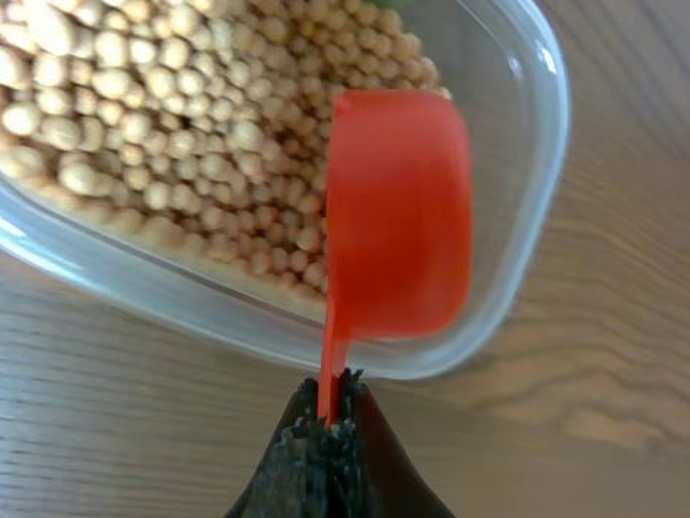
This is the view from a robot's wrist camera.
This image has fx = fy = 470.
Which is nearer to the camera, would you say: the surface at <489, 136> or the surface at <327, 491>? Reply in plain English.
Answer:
Of the surface at <489, 136> and the surface at <327, 491>, the one in front from the camera's view is the surface at <327, 491>.
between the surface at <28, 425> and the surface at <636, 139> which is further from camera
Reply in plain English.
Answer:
Of the surface at <28, 425> and the surface at <636, 139>, the camera is farther from the surface at <636, 139>.
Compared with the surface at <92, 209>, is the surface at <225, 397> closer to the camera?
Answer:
no
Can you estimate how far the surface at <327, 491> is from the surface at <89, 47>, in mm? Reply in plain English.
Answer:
The estimated distance from the surface at <327, 491> to the surface at <89, 47> is 94 mm.
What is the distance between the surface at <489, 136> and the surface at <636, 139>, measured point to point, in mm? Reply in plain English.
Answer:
The estimated distance from the surface at <636, 139> to the surface at <489, 136> is 131 mm.
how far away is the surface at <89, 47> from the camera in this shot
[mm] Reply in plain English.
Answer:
Relative to the camera, the surface at <89, 47> sits at a depth of 93 mm.
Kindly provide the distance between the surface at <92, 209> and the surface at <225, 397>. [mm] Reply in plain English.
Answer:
The vector from the surface at <92, 209> to the surface at <225, 397> has a length of 108 mm.
